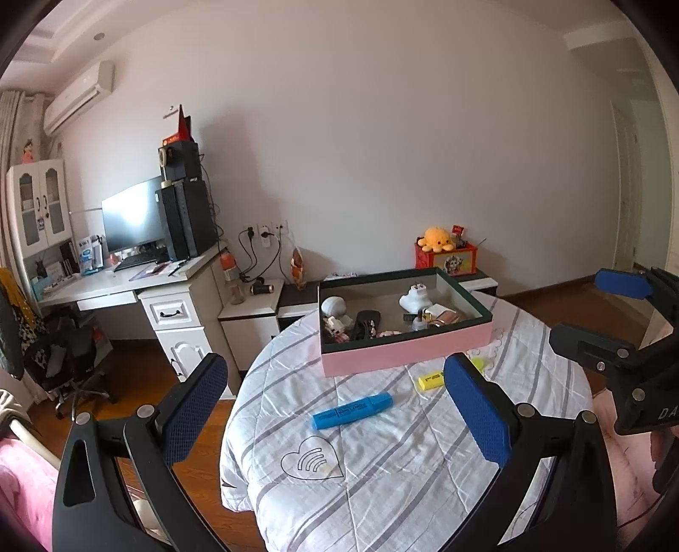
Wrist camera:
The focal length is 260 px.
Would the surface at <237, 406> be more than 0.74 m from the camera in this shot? nope
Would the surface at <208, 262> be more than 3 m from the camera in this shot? nope
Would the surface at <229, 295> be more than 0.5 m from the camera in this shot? yep
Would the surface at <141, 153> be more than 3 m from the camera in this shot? nope
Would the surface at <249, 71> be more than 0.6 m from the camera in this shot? yep
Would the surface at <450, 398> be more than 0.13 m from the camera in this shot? yep
